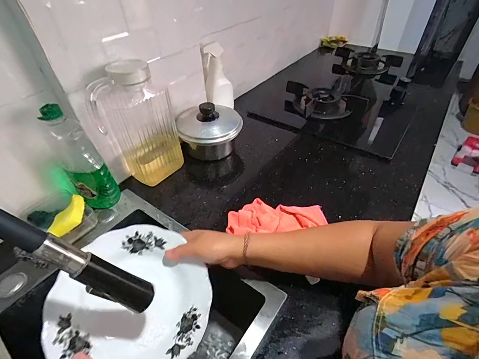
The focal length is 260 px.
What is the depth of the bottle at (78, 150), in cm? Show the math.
Endpoints: (45, 103), (110, 207)
Real span ~ 24.1 cm
Span in pixels = sqrt((110 - 45)**2 + (207 - 103)**2) = 123 px
Depth = focal length * real span / span in pixels = 260 * 24.1 / 123 = 50.9 cm
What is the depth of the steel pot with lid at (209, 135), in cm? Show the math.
Endpoints: (175, 124), (243, 124)
Real span ~ 17.6 cm
Span in pixels = 243 - 175 = 68 px
Depth = focal length * real span / span in pixels = 260 * 17.6 / 68 = 67.3 cm
